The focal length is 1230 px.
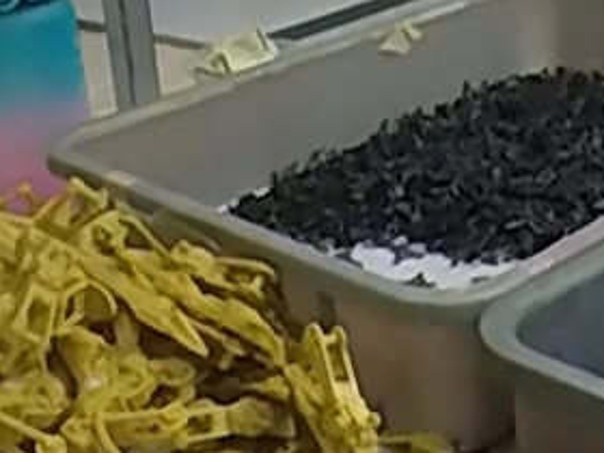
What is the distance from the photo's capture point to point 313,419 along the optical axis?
1.834ft

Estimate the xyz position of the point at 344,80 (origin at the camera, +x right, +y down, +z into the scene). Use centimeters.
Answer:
(3.2, -11.0, 94.2)

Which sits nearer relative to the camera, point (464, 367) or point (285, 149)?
point (464, 367)

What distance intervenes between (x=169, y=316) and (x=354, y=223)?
29.3 centimetres

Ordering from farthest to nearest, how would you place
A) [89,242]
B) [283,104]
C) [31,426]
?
[283,104], [89,242], [31,426]

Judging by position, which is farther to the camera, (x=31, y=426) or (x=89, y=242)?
(x=89, y=242)

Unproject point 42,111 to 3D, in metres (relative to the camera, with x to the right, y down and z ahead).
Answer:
(-0.203, -0.090, 0.953)

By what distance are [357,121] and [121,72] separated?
0.831 ft

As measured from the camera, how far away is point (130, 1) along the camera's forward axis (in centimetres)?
104.6

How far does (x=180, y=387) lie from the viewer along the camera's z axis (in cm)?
58.7

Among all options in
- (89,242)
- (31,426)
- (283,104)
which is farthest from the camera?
(283,104)

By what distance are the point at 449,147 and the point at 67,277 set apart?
0.417m

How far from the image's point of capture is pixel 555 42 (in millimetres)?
1079

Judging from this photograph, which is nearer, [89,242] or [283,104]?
[89,242]

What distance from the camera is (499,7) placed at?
1.040 m

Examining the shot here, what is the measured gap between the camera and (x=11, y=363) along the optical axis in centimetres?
58.2

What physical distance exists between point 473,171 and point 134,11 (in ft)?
1.128

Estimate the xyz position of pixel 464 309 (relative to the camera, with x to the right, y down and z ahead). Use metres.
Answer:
(0.072, 0.037, 0.549)

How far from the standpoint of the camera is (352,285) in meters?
0.599

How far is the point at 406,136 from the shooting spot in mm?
963

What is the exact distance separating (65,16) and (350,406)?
46.8cm

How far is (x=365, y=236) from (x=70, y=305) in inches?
11.51

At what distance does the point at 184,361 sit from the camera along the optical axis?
60.9cm
